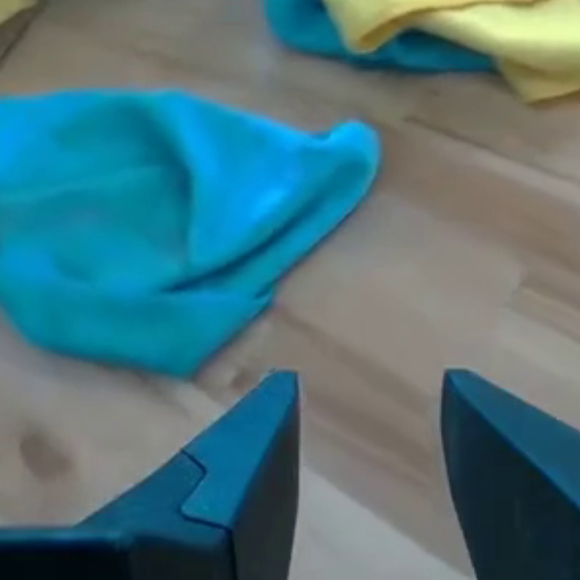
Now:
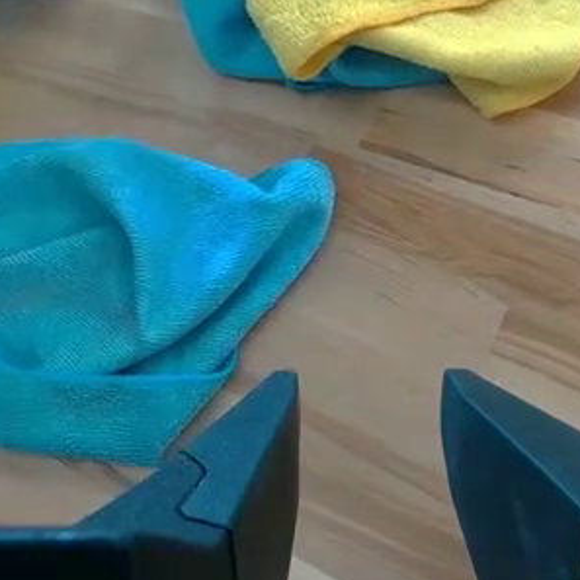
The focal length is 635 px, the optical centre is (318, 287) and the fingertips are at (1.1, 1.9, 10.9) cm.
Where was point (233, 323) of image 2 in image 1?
[275, 258]
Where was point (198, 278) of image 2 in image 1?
[247, 216]
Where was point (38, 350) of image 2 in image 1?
[92, 266]
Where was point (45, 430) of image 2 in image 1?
[91, 337]
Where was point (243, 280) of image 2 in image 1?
[288, 221]
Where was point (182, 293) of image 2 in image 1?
[232, 228]
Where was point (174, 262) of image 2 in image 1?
[228, 201]
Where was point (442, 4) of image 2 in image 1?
out of view
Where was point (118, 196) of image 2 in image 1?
[184, 140]
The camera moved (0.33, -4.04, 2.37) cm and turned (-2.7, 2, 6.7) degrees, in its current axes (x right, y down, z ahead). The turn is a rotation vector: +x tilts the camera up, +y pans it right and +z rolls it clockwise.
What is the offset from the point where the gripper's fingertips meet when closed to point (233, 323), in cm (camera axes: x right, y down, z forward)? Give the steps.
In image 1: (275, 258)
Lens distortion: small
With the camera's turn undone = (275, 258) rotated by (2.7, -2, -6.7) degrees = (248, 234)
Shift in y = 234 − 323 = -89 px
Pixels from centre = 234 − 287 = -53 px
Depth = (focal length × move down − pixels from centre × move ahead) / shift = (635 × (-4.04) − (-53) × 2.37) / (-89) = (-2565.4 − (-125.61)) / (-89) = -2439.79 / (-89) = 27.4 cm
Right of the camera = (x − centre x) × depth / focal length = (233 − 318) × 27.4 / 635 = -3.7 cm
Down from the camera = (y − centre y) × depth / focal length = (323 − 287) × 27.4 / 635 = 1.6 cm
Offset = (right, down, depth) − fingertips = (-3.7, 1.6, 27.4) − (1.1, 1.9, 10.9) = (-4.8, -0.3, 16.5) cm
If I closed now, would that point be between the fingertips? no
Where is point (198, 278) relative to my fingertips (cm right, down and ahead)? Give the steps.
In image 1: (247, 216)
Lens distortion: small
With the camera's turn undone = (247, 216) rotated by (2.7, -2, -6.7) degrees = (214, 195)
Shift in y = 195 − 278 = -83 px
Pixels from centre = 195 − 287 = -92 px
Depth = (focal length × move down − pixels from centre × move ahead) / shift = (635 × (-4.04) − (-92) × 2.37) / (-83) = (-2565.4 − (-218.04)) / (-83) = -2347.36 / (-83) = 28.3 cm
Right of the camera = (x − centre x) × depth / focal length = (198 − 318) × 28.3 / 635 = -5.3 cm
Down from the camera = (y − centre y) × depth / focal length = (278 − 287) × 28.3 / 635 = -0.4 cm
Offset = (right, down, depth) − fingertips = (-5.3, -0.4, 28.3) − (1.1, 1.9, 10.9) = (-6.4, -2.3, 17.4) cm
If I closed now, would that point be between the fingertips? no
